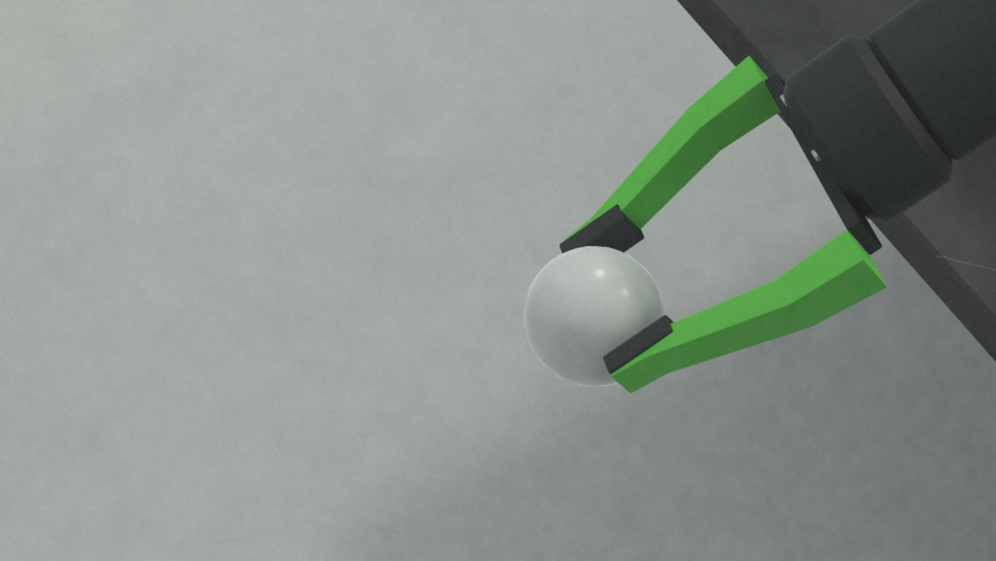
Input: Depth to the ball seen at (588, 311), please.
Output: 0.72 metres
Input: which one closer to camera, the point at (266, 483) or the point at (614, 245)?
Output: the point at (614, 245)
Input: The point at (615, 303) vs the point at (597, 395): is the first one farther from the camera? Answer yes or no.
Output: no
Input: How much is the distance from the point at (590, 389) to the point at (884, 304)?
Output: 0.28 metres
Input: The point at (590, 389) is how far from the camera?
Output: 1.62 metres
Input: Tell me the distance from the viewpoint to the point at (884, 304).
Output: 1.66 metres
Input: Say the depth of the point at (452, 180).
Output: 1.75 metres
